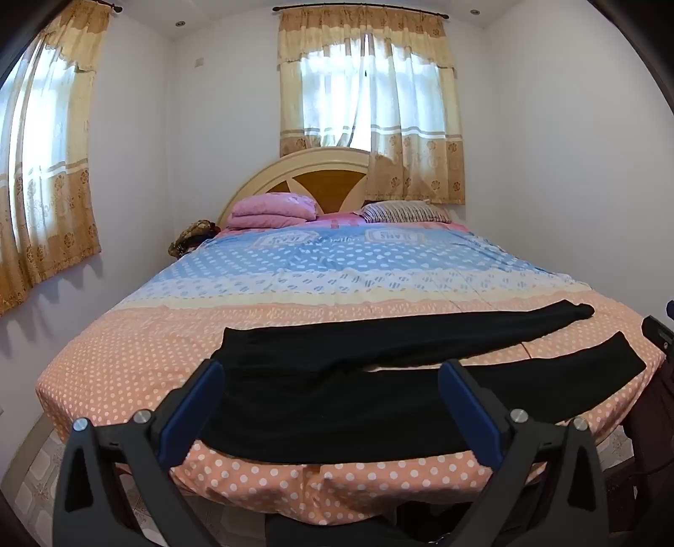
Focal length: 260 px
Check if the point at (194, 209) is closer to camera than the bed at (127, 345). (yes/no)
No.

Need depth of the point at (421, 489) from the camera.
21.0 centimetres.

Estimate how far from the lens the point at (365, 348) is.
41.0 centimetres.

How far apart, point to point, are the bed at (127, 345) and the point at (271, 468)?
45.2 centimetres.

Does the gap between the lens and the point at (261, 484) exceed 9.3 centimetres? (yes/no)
Yes.

